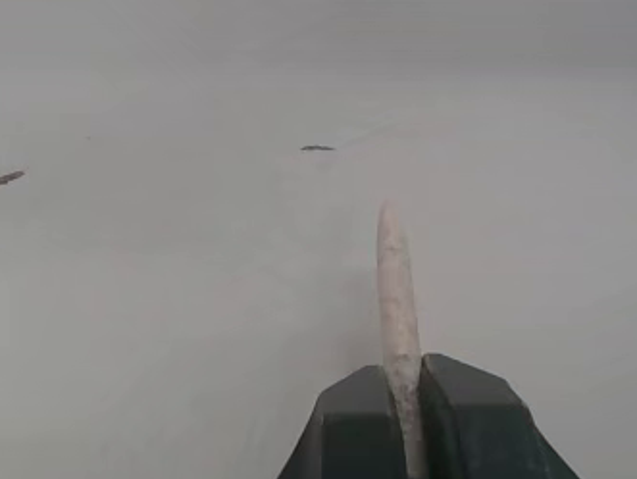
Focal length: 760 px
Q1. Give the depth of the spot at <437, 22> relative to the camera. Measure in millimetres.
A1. Roughly 188 millimetres

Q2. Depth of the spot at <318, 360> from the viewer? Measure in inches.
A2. Roughly 4.8 inches

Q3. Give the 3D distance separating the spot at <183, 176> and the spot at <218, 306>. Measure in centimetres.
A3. Roughly 3.4 centimetres

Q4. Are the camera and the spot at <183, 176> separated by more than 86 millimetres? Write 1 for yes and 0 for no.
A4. 1

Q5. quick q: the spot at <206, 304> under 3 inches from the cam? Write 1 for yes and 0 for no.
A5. 0

